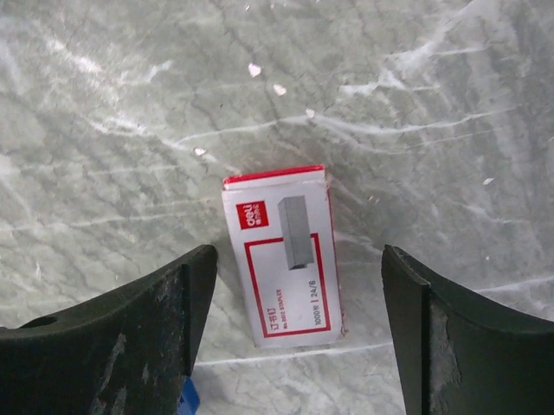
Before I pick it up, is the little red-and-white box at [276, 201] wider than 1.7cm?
yes
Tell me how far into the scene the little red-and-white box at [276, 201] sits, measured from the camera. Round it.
Close to 13cm.
